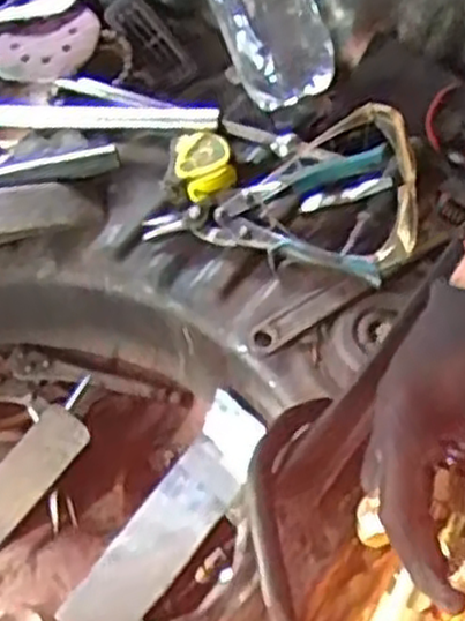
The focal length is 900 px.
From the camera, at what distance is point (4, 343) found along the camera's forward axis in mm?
972

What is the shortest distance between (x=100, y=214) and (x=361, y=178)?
10.24 inches

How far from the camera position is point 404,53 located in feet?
3.021

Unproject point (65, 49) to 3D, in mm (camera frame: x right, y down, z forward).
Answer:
(-180, -281, 954)

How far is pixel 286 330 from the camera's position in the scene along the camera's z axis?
80.8 cm

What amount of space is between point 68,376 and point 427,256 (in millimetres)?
397

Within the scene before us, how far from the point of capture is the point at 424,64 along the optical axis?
35.80 inches

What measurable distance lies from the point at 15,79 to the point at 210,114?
0.234 metres

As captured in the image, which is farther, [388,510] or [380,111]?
[380,111]

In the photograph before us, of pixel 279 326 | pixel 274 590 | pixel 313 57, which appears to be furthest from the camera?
pixel 313 57

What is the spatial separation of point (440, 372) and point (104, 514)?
22.62 inches

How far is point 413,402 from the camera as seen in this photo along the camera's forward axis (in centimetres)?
40.2

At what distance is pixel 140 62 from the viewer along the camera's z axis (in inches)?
38.33

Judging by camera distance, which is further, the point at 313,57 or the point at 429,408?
the point at 313,57

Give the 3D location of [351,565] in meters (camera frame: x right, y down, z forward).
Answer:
(0.065, 0.139, 0.501)

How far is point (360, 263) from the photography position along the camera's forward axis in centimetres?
78.8

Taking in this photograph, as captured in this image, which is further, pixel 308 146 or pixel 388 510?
pixel 308 146

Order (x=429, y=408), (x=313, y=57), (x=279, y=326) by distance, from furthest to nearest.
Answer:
(x=313, y=57)
(x=279, y=326)
(x=429, y=408)

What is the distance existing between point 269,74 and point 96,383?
0.362m

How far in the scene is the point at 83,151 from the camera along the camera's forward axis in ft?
3.005

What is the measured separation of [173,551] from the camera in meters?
0.847

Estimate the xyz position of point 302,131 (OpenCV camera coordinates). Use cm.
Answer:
(7.0, -17.8, 88.9)

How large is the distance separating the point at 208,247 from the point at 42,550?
1.078ft
